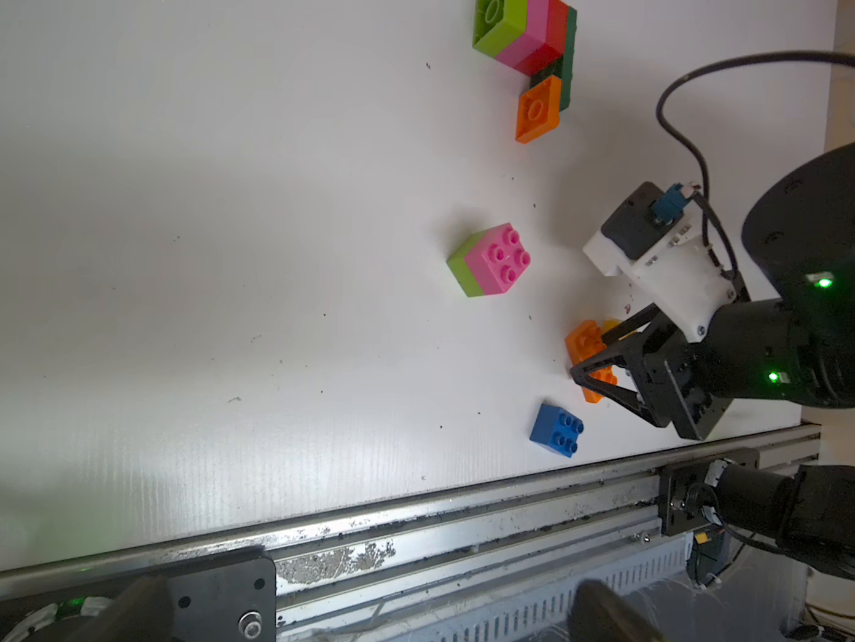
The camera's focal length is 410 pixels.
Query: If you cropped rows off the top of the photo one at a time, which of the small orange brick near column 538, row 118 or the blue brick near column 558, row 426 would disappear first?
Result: the small orange brick
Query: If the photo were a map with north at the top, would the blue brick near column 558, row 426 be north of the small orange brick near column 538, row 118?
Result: no
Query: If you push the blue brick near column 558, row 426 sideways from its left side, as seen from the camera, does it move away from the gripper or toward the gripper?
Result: away from the gripper
